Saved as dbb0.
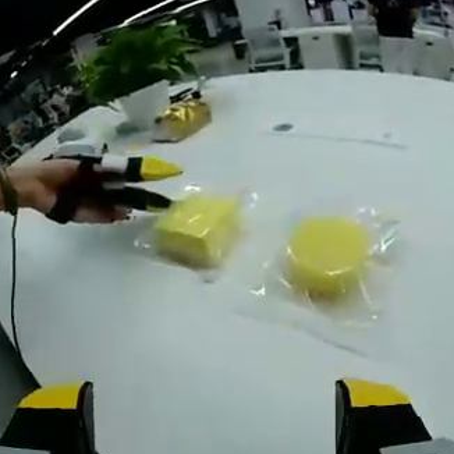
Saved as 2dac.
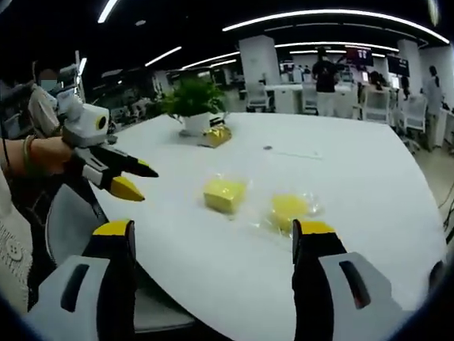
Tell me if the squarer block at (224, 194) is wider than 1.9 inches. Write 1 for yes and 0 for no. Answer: 1
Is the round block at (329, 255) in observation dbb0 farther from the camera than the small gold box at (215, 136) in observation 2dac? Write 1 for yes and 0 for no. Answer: 0
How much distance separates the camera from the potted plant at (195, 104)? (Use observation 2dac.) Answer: About 33.7 inches.
